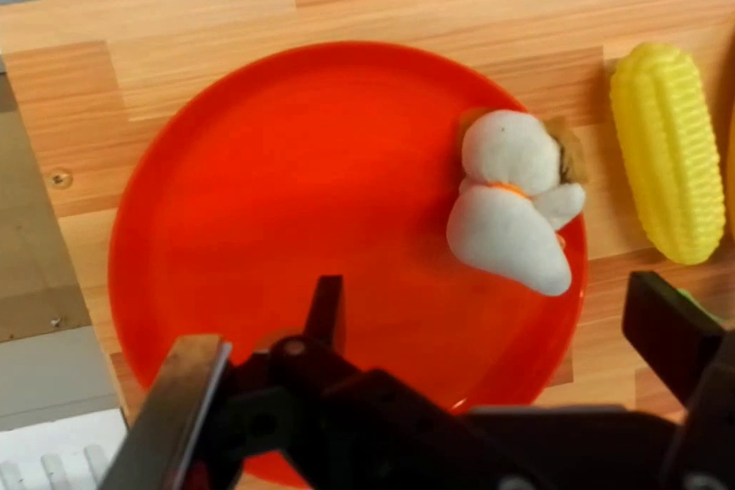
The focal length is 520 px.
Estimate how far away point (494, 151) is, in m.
0.195
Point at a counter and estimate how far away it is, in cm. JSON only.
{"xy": [180, 42], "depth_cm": 19.8}
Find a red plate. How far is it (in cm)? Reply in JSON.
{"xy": [286, 199], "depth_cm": 21.2}
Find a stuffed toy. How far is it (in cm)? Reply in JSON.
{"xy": [499, 223], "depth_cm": 19.2}
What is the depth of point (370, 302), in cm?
22.9
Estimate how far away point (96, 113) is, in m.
0.202
